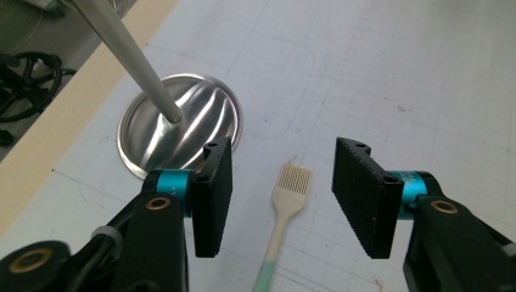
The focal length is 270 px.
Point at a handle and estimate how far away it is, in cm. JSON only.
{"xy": [124, 43], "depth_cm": 18.9}
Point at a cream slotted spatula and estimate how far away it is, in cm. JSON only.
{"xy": [291, 190], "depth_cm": 26.8}
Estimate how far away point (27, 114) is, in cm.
94.2
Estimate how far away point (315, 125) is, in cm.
30.0
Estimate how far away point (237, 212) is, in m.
0.27
